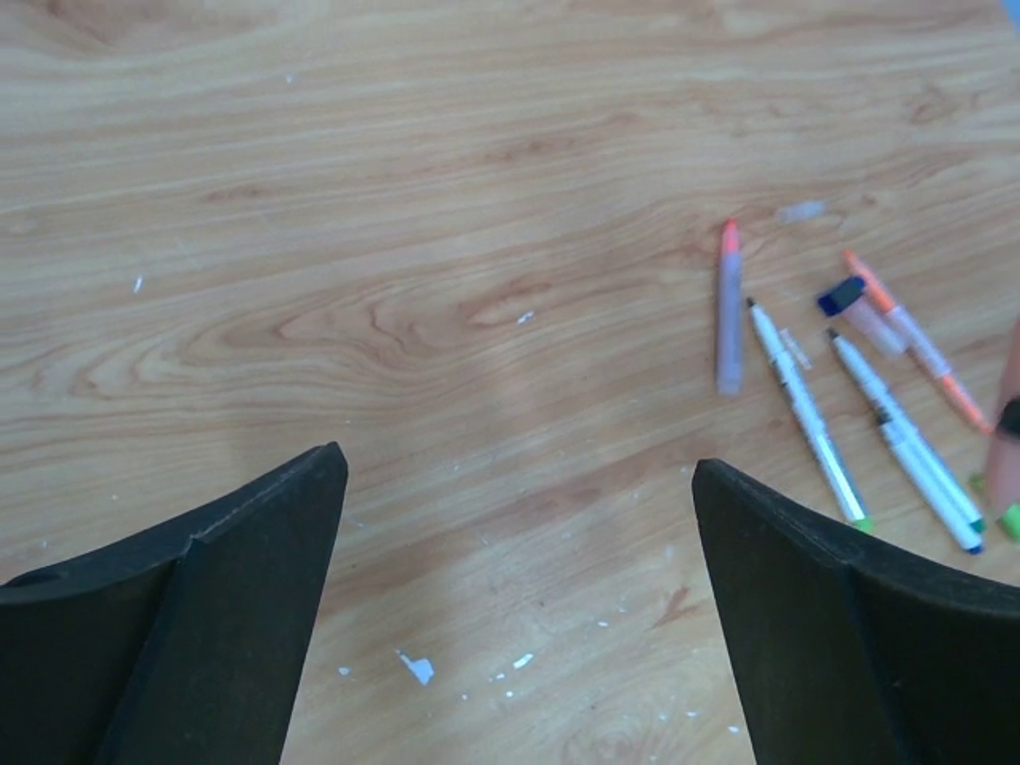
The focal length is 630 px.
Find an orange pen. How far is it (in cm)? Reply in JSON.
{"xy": [898, 317], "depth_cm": 36.2}
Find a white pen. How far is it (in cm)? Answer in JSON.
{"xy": [872, 386], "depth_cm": 34.1}
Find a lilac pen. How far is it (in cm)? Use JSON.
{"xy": [727, 333], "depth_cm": 32.1}
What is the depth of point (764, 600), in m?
0.10
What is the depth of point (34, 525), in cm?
21.7
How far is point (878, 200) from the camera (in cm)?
40.1
